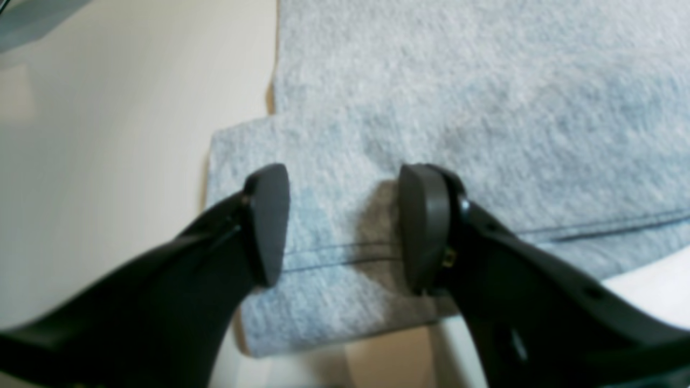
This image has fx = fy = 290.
From where this photo was taken, how far away is the spot at pixel (670,74)? Write numbers in words.
Four inches.
What depth would a depth sensor at the camera report for the spot at pixel (112,66)? Write numbers in words.
Eight inches.
Say the depth of the spot at pixel (156,168). Write numbers in words.
Six inches.
which is nearer, the spot at pixel (525,150) or the spot at pixel (319,19)
The spot at pixel (525,150).
Distance of the spot at pixel (381,306) from camera < 2.5 inches? (Y/N)
N.
